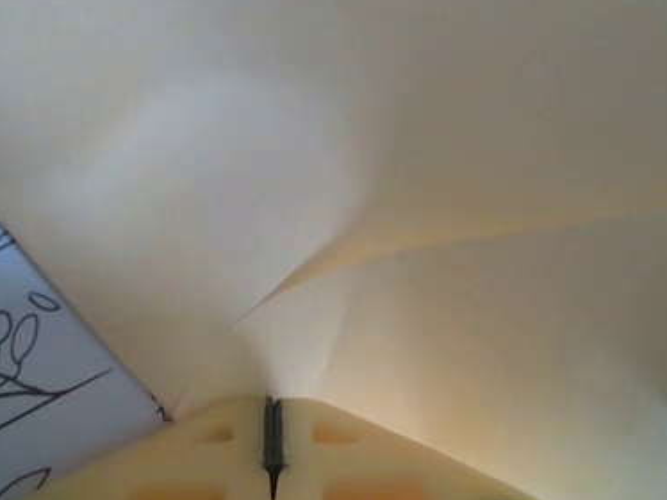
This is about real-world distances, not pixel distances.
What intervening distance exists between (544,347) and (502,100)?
46 millimetres

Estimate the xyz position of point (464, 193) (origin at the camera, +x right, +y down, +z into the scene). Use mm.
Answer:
(20, -9, 109)

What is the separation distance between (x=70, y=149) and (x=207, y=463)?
0.036 meters

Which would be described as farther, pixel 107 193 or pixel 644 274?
pixel 644 274

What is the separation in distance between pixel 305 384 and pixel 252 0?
5.4cm

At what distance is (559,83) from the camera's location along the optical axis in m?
0.110

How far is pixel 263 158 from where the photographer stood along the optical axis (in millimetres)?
87

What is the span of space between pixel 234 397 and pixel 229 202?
25 millimetres

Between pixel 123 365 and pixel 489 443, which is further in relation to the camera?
pixel 489 443

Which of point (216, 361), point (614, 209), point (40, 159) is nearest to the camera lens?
point (40, 159)

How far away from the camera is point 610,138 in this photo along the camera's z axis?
0.118m

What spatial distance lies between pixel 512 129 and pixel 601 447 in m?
0.070

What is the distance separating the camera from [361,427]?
83 mm

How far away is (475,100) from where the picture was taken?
10.4 cm

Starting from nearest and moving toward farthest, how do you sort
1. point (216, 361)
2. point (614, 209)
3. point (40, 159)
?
point (40, 159) < point (216, 361) < point (614, 209)

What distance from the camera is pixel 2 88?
0.207ft

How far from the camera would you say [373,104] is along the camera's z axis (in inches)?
3.74

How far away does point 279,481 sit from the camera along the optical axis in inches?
2.79

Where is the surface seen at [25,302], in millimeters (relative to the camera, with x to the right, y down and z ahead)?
(-32, 6, 69)

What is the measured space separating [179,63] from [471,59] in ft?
0.150

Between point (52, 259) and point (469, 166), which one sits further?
point (469, 166)

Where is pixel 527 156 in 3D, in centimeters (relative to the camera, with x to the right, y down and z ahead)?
(3.0, -1.5, 11.2)

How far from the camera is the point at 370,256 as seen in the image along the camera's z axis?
104 millimetres
